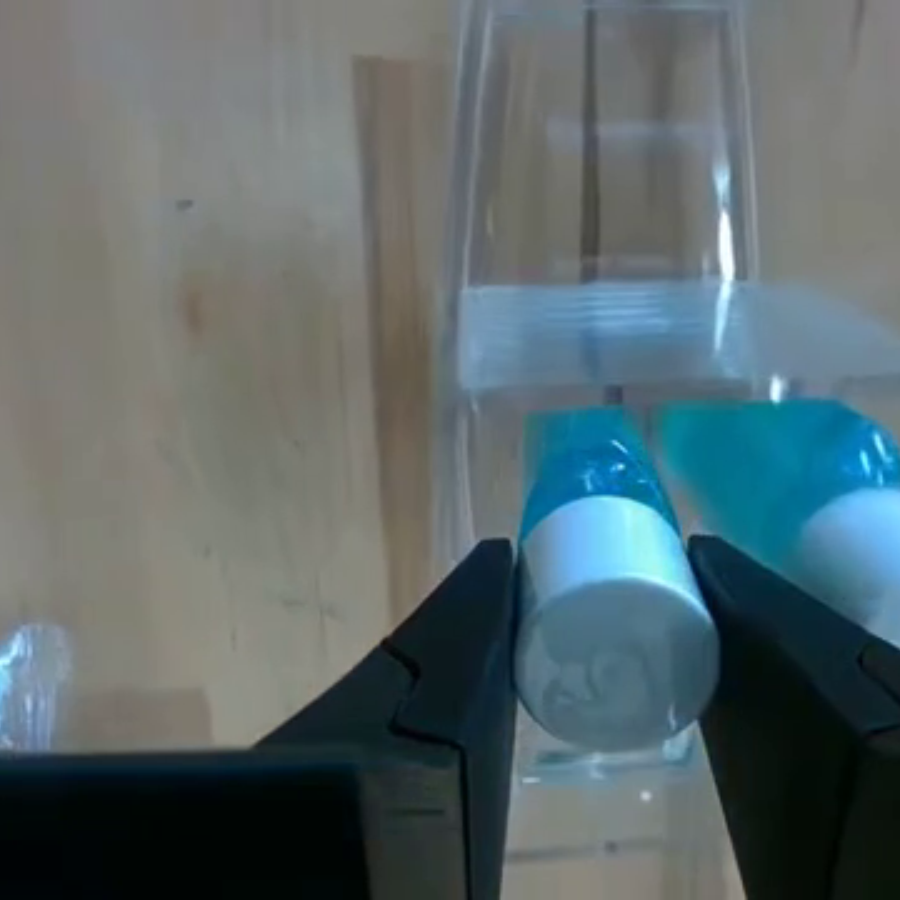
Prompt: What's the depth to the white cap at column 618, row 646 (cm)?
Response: It's about 8.1 cm away.

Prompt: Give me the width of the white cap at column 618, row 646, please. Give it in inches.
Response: 0.8 in

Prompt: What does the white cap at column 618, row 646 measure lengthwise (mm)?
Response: About 28 mm.

